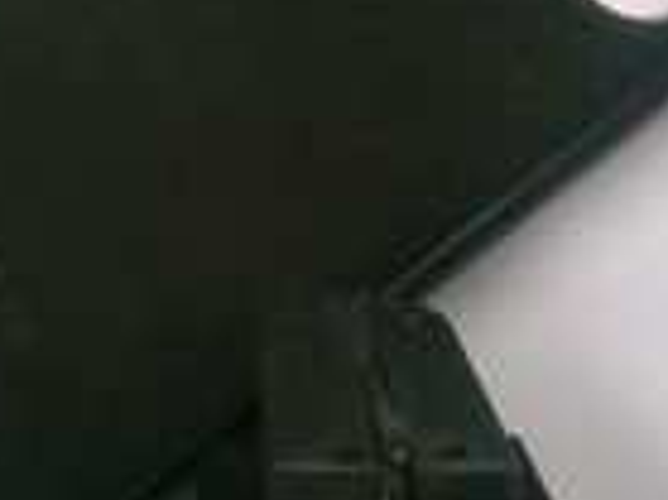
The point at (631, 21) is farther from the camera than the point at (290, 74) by 25 mm.
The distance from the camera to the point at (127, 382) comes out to 100 mm.
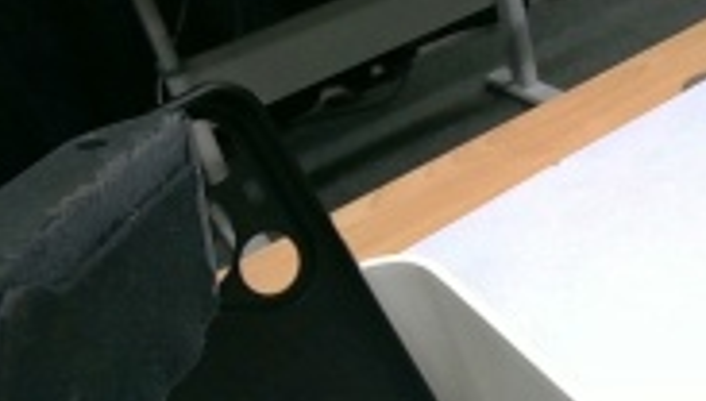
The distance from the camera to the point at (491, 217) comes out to 434 mm.
